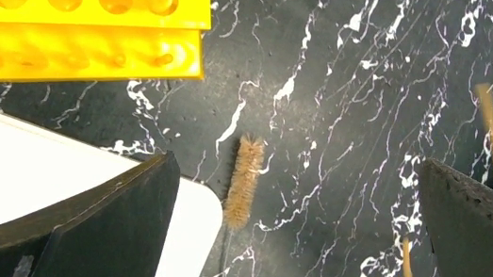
Question: How far across, left or right, is the orange-yellow holed rack located at column 51, row 18 from the jaws in centimetres? Just the number. Count right as positive.
Answer: -16.8

Question: remaining gripper advance to the orange-yellow holed rack located at column 51, row 18 in centimetres? Just the number.
Answer: 14.4

